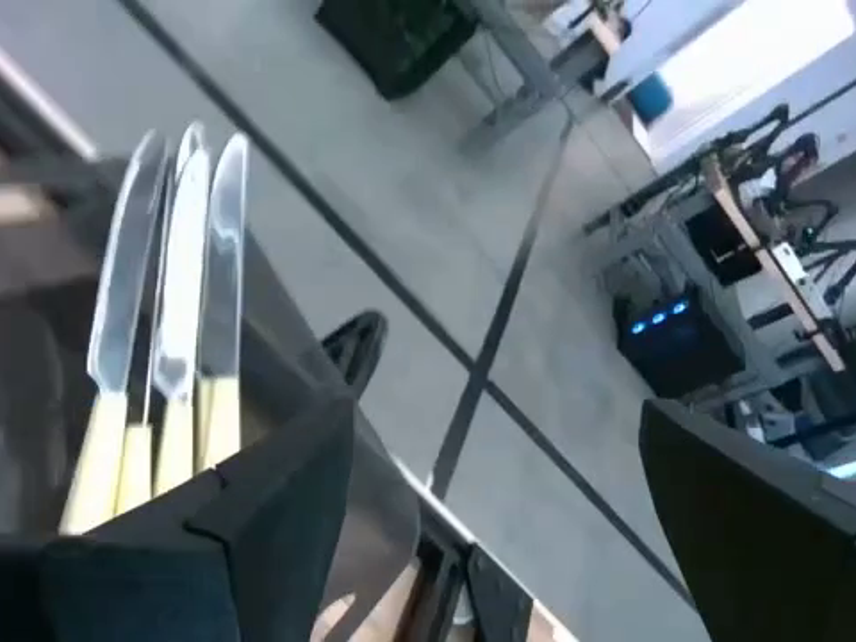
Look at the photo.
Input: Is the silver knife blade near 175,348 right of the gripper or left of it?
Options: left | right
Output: left
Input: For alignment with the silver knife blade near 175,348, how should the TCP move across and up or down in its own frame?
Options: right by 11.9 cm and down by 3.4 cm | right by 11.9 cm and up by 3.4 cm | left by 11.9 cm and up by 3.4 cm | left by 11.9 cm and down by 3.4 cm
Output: left by 11.9 cm and down by 3.4 cm
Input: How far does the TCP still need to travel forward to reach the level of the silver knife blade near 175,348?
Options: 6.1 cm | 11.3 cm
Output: 11.3 cm
